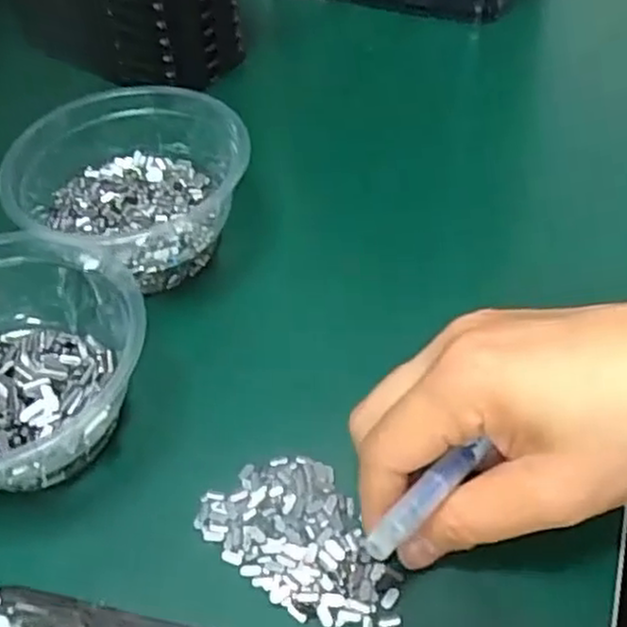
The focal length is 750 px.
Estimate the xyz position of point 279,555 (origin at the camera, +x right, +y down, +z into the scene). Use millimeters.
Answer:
(-12, 86, 264)

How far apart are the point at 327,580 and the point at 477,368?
0.095 m

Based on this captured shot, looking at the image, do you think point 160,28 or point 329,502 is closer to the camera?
point 329,502

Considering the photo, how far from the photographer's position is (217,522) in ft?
0.901

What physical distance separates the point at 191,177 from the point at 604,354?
9.19 inches

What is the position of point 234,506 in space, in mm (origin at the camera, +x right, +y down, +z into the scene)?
(-30, 72, 278)

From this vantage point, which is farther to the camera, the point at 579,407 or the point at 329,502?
the point at 329,502

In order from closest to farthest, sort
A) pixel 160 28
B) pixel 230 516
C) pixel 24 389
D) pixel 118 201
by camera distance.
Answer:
pixel 230 516 < pixel 24 389 < pixel 118 201 < pixel 160 28

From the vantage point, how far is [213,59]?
0.469 meters

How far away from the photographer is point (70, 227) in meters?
0.357

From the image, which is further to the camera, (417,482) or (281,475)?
(281,475)

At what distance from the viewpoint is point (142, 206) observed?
1.215 ft

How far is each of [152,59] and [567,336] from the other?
0.319 m

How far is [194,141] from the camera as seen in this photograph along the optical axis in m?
0.387

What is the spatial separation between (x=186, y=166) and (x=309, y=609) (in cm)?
23.0

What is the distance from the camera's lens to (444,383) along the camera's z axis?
0.735ft

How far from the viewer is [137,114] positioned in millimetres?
381

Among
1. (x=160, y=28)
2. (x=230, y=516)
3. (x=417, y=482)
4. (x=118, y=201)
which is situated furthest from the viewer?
(x=160, y=28)

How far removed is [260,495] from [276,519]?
1.2cm

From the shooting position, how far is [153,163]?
15.43 inches

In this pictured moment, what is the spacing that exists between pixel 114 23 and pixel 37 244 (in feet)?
0.635

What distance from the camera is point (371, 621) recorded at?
250mm

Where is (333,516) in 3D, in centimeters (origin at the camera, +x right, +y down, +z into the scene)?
(0.7, 7.4, 27.4)
